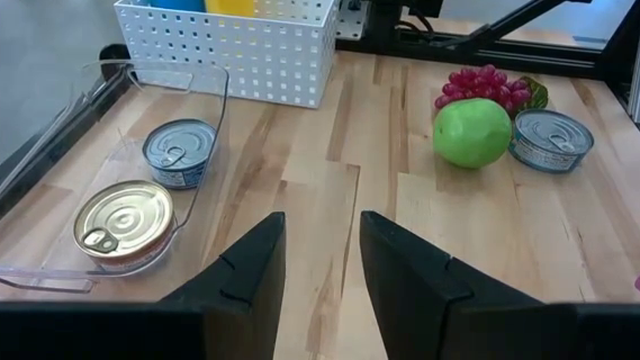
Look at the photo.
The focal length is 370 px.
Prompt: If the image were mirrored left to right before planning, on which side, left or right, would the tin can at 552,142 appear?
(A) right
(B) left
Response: (B)

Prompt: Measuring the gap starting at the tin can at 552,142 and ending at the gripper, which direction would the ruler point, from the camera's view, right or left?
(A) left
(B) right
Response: (A)

